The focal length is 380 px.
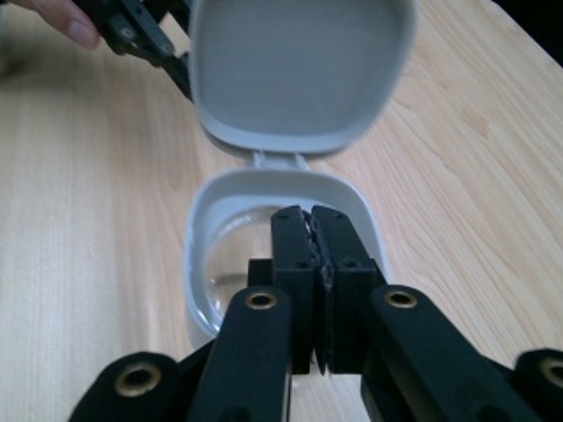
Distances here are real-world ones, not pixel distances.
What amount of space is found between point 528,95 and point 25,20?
49.9 cm

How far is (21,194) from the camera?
0.789 ft

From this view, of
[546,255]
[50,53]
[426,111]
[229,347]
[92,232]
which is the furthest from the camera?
[426,111]

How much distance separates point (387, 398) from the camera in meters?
0.066

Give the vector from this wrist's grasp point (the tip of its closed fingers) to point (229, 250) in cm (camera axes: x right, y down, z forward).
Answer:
(-4.0, 1.7, 13.5)

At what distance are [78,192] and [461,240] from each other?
0.274 m

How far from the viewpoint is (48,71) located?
303mm

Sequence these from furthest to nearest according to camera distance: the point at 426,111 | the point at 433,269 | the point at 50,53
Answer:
the point at 426,111 > the point at 50,53 > the point at 433,269

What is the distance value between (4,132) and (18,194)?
5.7 centimetres

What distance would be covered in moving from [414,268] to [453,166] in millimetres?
114

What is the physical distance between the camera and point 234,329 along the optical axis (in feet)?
0.210

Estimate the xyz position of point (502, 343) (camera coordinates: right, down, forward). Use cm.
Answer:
(14.2, 8.5, 24.6)

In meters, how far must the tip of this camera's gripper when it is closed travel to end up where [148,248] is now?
0.155

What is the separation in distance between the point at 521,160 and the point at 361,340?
13.57 inches

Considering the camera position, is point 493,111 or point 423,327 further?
point 493,111

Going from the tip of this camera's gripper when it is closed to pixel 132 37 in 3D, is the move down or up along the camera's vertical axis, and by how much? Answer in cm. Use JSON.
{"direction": "up", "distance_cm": 11.4}

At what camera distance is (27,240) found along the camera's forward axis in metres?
0.225

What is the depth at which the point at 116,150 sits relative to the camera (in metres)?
0.274

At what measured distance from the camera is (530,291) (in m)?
0.272

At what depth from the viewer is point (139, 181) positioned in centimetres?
26.3

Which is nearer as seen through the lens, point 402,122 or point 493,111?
point 402,122

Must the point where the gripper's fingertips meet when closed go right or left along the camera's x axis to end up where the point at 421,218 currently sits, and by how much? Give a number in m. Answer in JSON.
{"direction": "right", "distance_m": 0.099}

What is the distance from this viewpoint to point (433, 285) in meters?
0.260

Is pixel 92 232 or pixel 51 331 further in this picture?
pixel 92 232

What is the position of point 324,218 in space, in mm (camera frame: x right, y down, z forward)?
(11, 2, 100)

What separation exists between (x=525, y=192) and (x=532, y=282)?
88 mm

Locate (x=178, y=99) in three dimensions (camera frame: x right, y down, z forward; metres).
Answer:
(-0.085, -0.093, 0.314)
